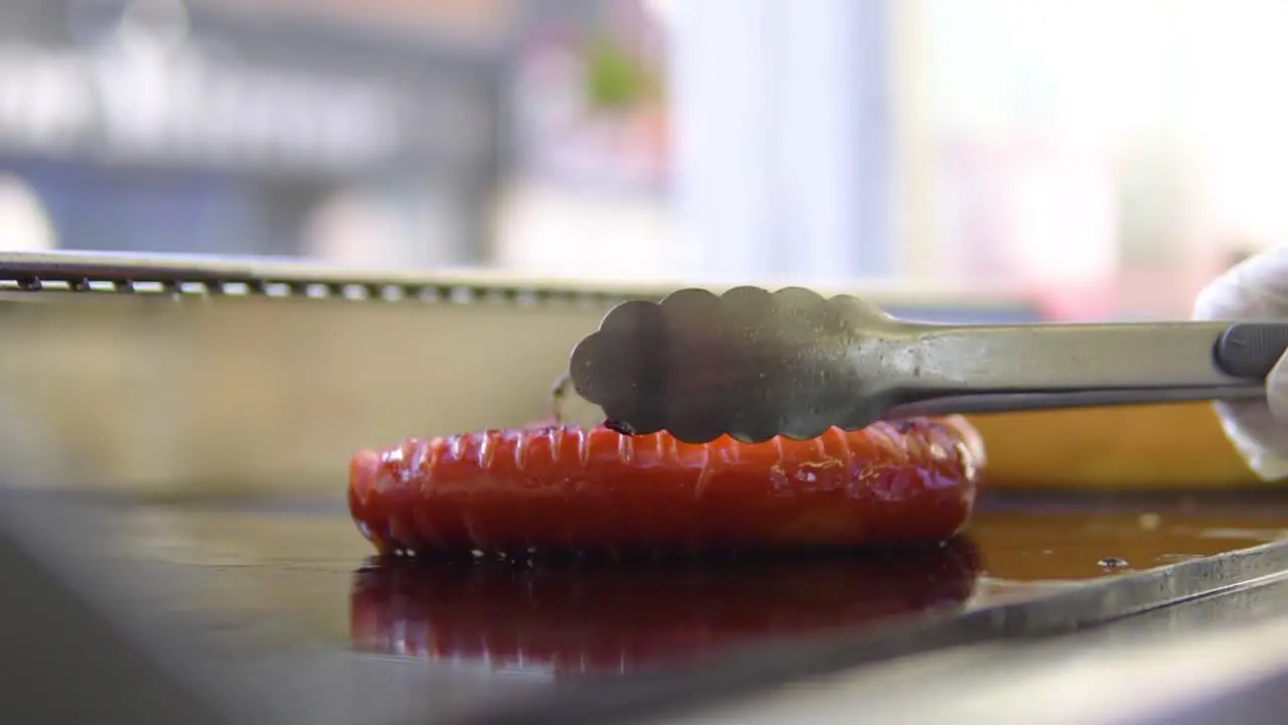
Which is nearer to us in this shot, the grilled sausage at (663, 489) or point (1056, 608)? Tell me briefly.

Point (1056, 608), it seems.

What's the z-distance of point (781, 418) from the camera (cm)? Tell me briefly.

43.1 centimeters, roughly.

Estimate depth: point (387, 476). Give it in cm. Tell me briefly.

Roughly 46.0 centimeters from the viewpoint.

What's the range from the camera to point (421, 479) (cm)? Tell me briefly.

The depth is 45.4 centimeters.

